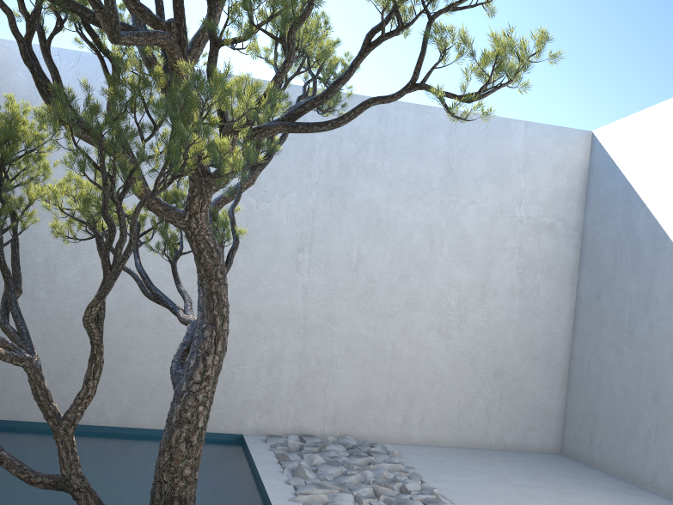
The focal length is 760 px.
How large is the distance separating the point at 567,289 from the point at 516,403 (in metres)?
1.07

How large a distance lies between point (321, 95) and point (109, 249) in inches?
34.0

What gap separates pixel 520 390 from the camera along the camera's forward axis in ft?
20.6

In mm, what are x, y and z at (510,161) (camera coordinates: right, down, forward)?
(1447, -747, 6390)

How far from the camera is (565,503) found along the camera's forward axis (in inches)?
174

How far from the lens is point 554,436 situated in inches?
249

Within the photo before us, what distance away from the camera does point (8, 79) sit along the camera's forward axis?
5.67 metres

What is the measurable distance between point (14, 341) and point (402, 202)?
3.77 meters

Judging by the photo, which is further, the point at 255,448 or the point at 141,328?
the point at 141,328

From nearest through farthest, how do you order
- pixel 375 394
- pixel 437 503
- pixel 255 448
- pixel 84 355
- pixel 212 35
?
pixel 212 35, pixel 437 503, pixel 255 448, pixel 84 355, pixel 375 394

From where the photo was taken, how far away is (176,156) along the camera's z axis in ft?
7.21

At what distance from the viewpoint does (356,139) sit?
614 cm

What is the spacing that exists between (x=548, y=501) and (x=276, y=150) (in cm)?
268

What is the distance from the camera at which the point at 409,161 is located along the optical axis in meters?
6.22

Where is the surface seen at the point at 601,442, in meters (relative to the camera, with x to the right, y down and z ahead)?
(2.05, 1.47, 5.74)

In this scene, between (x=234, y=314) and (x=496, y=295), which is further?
(x=496, y=295)

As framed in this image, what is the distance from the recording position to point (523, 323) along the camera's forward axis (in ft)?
20.8

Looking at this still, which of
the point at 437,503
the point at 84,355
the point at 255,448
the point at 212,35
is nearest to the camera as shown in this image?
the point at 212,35

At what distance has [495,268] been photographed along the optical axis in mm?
6307

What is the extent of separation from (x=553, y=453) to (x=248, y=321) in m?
2.79

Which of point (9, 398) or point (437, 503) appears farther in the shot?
point (9, 398)

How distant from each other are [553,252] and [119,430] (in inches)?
149

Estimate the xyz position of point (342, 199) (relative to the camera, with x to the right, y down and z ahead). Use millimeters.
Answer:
(48, -415, 6095)
